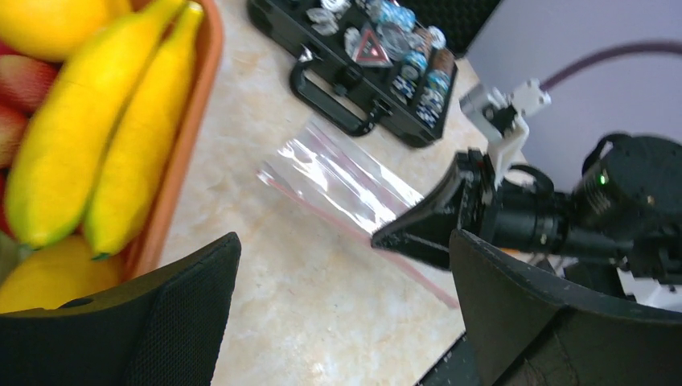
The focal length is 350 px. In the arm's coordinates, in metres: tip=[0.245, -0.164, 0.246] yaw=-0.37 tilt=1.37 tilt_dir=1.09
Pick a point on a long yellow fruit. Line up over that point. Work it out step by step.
Long yellow fruit: pixel (58, 161)
Spot straight below the gripper: (222, 310)
Error right in the image ≈ -0.123 m
Error up in the image ≈ 0.041 m
Image right, in the arm's axes = (cos(yaw), sin(yaw)) = (cos(-0.37), sin(-0.37)) = (0.932, -0.362)
Image up, in the arm's axes = (-sin(yaw), cos(yaw)) = (0.362, 0.932)
Move = error right · image right + error up · image up = -0.123 · (0.932, -0.362) + 0.041 · (0.362, 0.932) = (-0.100, 0.083) m
New position = tip + move = (0.245, -0.164) + (-0.100, 0.083) = (0.145, -0.081) m
Length of the move = √((-0.100)² + 0.083²) = 0.130 m
Lined up before the move (within 0.02 m)? 0.130 ≥ 0.02, so no
